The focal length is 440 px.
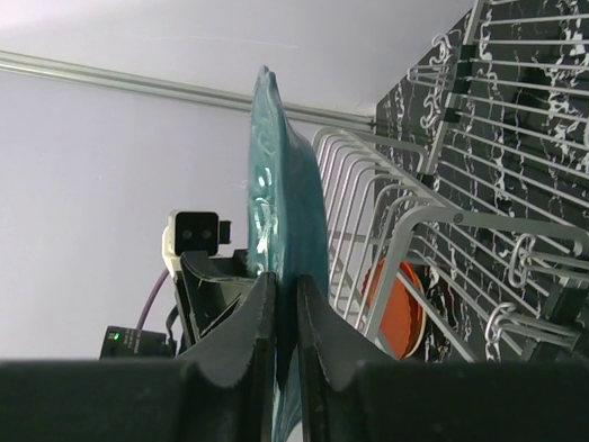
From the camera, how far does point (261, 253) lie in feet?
0.492

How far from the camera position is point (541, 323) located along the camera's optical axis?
36.3cm

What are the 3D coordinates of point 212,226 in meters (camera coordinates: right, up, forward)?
(-0.075, -0.005, 0.400)

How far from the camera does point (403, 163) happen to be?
847 millimetres

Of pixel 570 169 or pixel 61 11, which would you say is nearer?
pixel 570 169

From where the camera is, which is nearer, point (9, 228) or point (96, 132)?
point (9, 228)

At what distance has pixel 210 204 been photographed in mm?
964

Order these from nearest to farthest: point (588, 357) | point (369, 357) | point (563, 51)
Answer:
point (369, 357) < point (588, 357) < point (563, 51)

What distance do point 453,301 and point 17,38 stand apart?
36.17 inches

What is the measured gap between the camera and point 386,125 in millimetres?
948

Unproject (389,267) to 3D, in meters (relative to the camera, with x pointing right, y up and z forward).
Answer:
(0.070, -0.035, 0.330)

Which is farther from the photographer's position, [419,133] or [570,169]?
[419,133]

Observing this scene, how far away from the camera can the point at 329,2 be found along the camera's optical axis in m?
0.694

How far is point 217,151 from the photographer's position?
3.241 ft

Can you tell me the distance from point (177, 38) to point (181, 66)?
98 mm

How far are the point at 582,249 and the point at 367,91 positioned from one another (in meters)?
0.685

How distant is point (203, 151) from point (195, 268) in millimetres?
679

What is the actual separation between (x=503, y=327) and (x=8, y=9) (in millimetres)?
899

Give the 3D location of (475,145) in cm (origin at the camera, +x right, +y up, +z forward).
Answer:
(26.3, 10.9, 63.9)

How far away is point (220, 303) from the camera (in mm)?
329

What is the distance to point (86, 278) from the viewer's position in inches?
34.76

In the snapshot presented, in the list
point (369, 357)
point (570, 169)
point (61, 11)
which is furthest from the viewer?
point (61, 11)

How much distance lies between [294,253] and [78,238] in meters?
0.876
